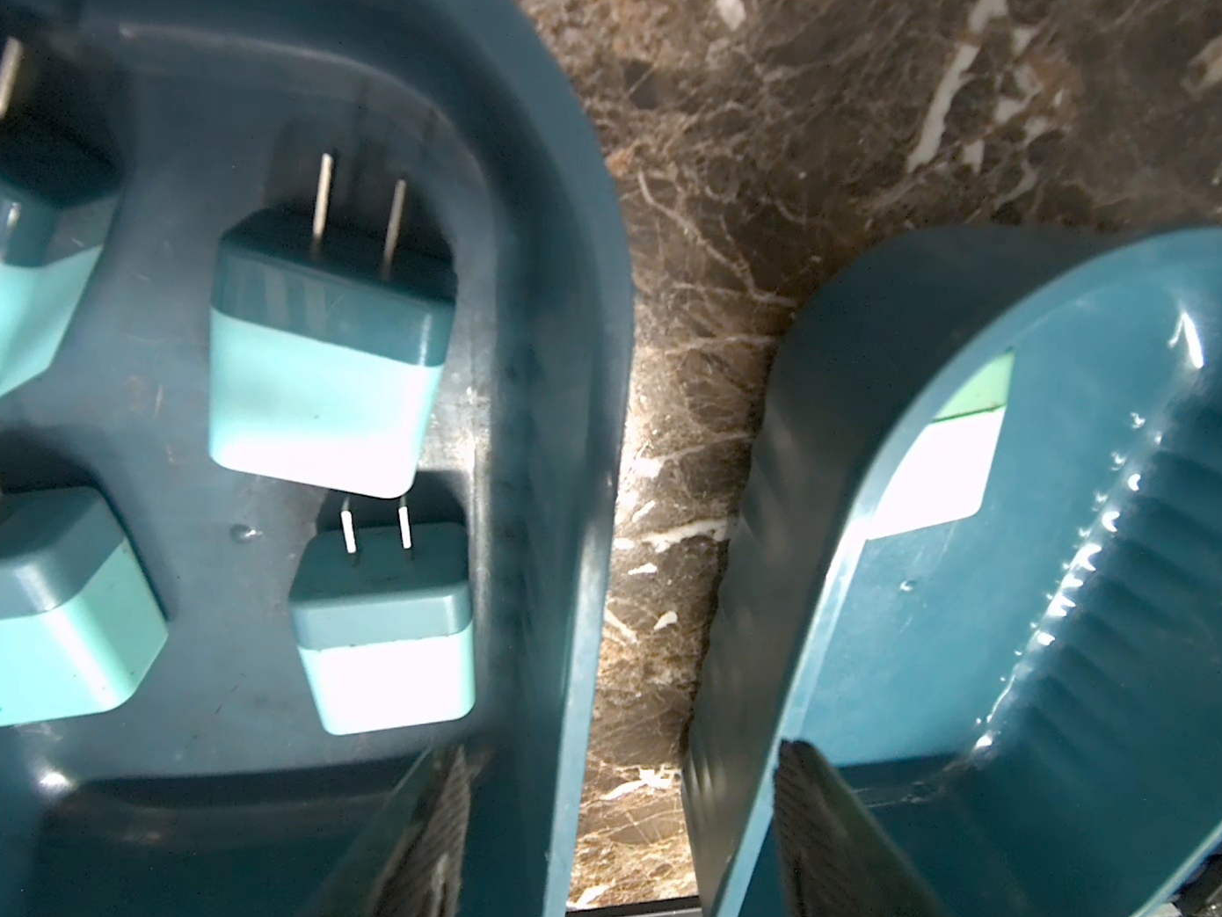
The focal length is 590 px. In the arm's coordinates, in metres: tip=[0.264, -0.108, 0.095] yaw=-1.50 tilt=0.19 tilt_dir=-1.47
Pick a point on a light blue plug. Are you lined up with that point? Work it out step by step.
Light blue plug: at (2, 600)
Where the gripper would land: (600, 695)
Error right in the picture ≈ -0.118 m
Error up in the picture ≈ 0.005 m
Picture right, in the arm's axes = (cos(yaw), sin(yaw)) = (cos(-1.50), sin(-1.50)) = (0.071, -0.997)
Picture up, in the arm's axes = (-sin(yaw), cos(yaw)) = (0.997, 0.071)
Move = error right × picture right + error up × picture up = -0.118 × (0.071, -0.997) + 0.005 × (0.997, 0.071) = (-0.003, 0.118) m
New position = tip + move = (0.264, -0.108) + (-0.003, 0.118) = (0.261, 0.010) m
Length of the move = √((-0.003)² + 0.118²) = 0.118 m
Lined up (within 0.02 m)? 0.118 ≥ 0.02, so no
